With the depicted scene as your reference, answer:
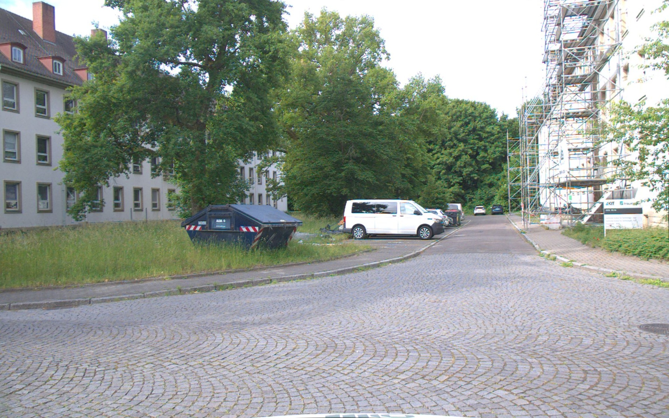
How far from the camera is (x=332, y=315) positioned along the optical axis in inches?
318

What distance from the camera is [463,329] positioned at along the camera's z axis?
6.88 meters

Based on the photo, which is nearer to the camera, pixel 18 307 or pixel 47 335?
pixel 47 335

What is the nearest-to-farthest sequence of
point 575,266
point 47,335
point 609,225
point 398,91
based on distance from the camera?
point 47,335
point 575,266
point 609,225
point 398,91

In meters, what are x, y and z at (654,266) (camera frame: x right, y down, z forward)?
(7.16, 1.33, 12.80)

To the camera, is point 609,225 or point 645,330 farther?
point 609,225

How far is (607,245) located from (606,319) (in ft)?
35.2

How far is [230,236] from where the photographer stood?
16.6 metres

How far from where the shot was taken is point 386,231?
94.1 ft

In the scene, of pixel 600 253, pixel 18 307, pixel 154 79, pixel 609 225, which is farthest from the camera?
pixel 154 79

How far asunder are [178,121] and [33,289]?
24.6 meters

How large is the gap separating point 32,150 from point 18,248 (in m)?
32.6

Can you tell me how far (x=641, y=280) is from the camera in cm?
1178

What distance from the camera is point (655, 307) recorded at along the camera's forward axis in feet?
27.0

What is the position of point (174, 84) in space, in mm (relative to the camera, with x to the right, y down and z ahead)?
(-10477, -7309, 35608)

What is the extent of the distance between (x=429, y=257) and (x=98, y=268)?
9.56m

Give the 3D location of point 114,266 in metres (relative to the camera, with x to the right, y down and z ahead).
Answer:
(-5.63, 1.46, 14.03)

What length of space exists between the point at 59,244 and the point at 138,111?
19919 millimetres

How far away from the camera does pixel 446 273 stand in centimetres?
1272

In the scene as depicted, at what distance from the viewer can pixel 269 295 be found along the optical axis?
409 inches

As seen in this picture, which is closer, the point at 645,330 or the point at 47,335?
the point at 645,330

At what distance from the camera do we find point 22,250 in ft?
45.5

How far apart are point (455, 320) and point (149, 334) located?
3933 mm
